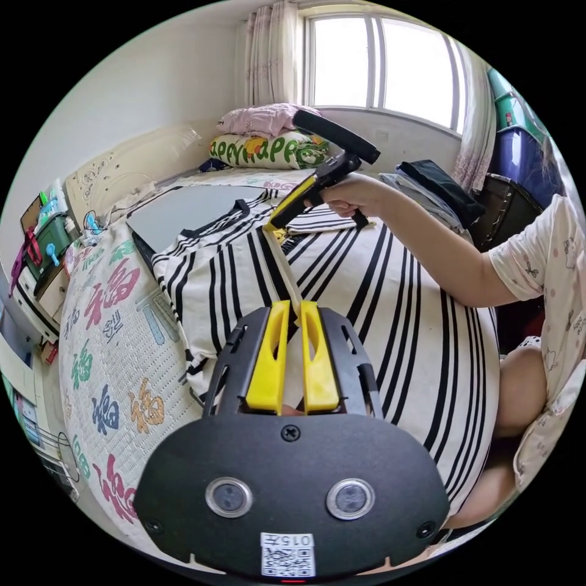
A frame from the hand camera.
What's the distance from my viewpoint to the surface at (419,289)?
25.7 cm.
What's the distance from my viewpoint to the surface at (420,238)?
21.3 cm.
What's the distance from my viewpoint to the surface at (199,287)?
25.6 cm.
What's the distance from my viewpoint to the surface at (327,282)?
26.7 cm.
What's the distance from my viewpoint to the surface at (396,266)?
29.5 cm.
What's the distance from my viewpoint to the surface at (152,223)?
49.9 cm.
